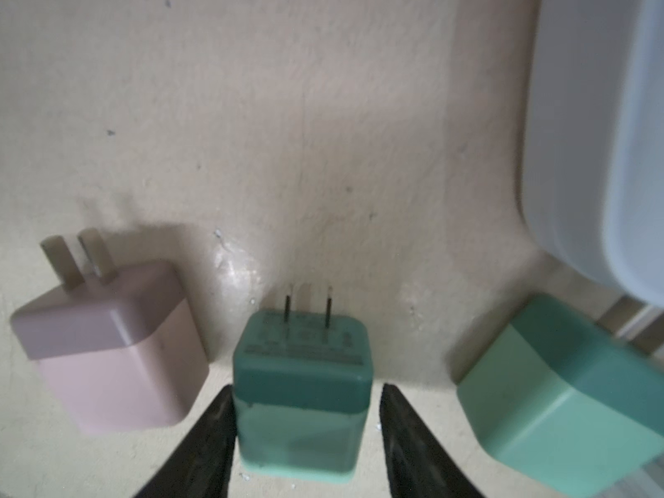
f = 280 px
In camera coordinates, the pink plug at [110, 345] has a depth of 2.9 inches.
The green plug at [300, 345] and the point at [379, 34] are 3.2 inches apart.
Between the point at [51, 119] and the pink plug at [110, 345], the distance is 2.6 inches.
